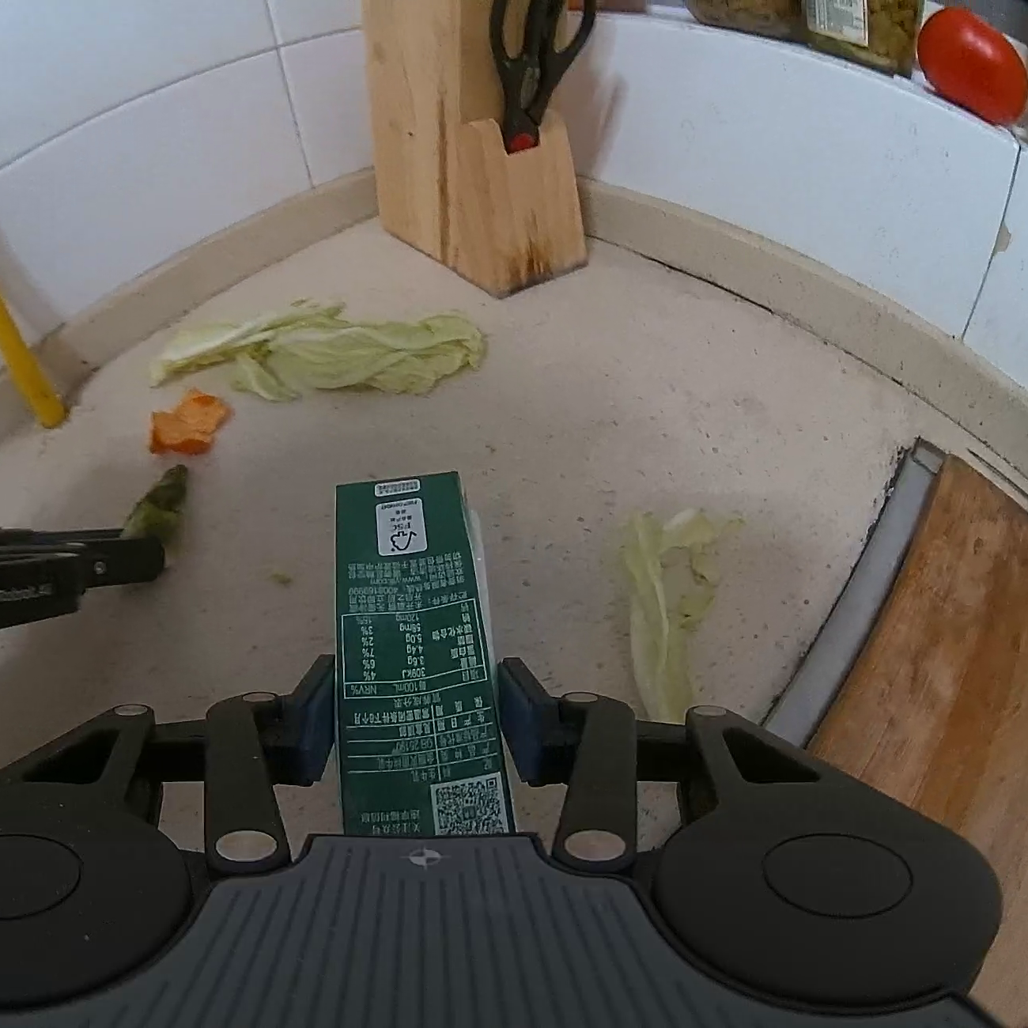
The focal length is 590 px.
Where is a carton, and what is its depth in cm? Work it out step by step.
Location: (414, 633)
Opposite edges: (337, 666), (492, 651)
Apparent size = sqrt((492 - 337)^2 + (666 - 651)^2) = 156 px
Real size: about 3.4 cm
Depth = focal length * real size / apparent size = 590 * 3.4 / 156 = 12.9 cm
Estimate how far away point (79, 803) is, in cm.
5.6
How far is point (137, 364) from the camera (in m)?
0.357
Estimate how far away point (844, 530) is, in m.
0.205
